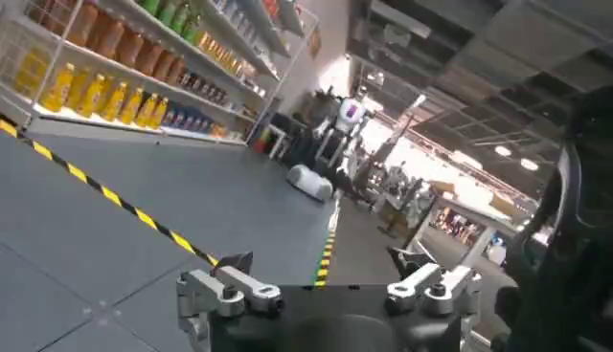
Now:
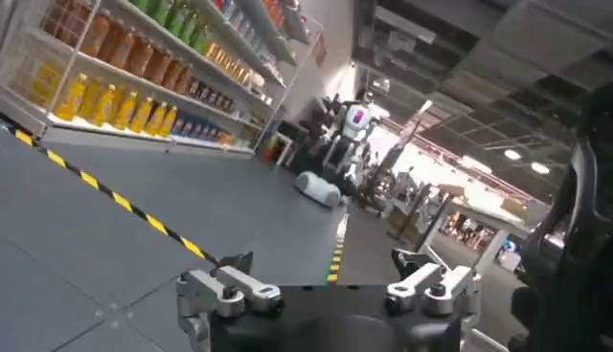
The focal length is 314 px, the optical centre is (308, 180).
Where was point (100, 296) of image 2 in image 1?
[87, 293]
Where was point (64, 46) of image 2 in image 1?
[50, 34]
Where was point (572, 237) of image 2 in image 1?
[555, 241]
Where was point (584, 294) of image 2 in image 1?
[565, 296]
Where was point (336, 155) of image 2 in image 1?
[329, 149]
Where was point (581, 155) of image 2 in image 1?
[567, 159]
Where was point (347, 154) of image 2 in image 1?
[339, 148]
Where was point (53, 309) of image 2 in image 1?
[39, 308]
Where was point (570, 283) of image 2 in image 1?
[552, 285]
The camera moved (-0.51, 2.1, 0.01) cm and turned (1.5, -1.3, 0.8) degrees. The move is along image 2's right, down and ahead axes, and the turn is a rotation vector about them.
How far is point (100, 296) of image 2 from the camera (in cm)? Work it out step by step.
Same point in image 1: (87, 293)
Lens distortion: small
Corrected for the turn = (87, 293) rotated by (-1.5, 1.3, -0.8) degrees = (97, 304)
Parallax in y = 304 - 296 = 8 px, too small to triangulate
Depth ≈ 79.8 cm
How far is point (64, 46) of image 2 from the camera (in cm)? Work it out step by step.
Same point in image 1: (50, 34)
Lens distortion: small
Corrected for the turn = (50, 34) rotated by (-1.5, 1.3, -0.8) degrees = (63, 50)
Parallax in y = 50 - 46 = 4 px, too small to triangulate
Depth ≈ 158.8 cm
